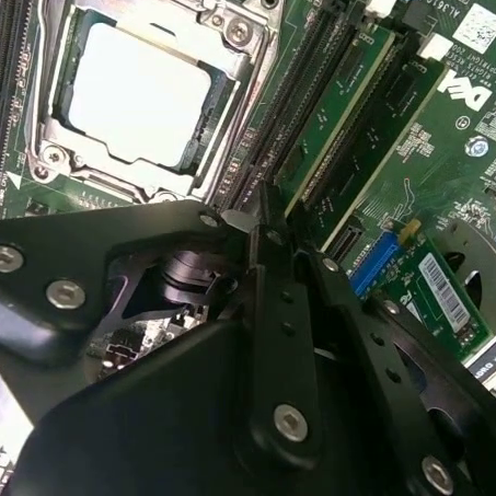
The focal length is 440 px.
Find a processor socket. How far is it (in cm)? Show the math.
Position in the image: (159, 68)
Endpoints: (39, 74), (255, 98)
Size in the image = √((255 − 39)² + (98 − 74)²) = 217 px
True size ≈ 7.7 cm
Distance = focal length × true size ÷ size in the image = 440 × 7.7 ÷ 217 = 15.6 cm
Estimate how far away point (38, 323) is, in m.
0.07
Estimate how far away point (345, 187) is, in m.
0.15
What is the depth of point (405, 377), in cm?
8.8
